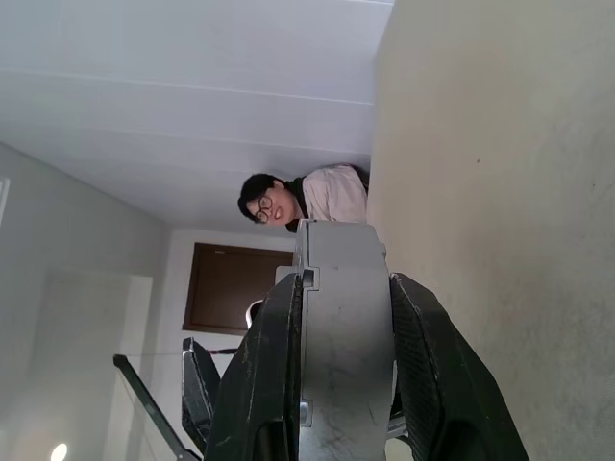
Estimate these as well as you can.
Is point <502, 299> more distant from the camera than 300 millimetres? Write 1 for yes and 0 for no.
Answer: 0
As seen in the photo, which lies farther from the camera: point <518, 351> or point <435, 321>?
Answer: point <518, 351>
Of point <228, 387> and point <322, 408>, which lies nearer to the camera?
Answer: point <228, 387>
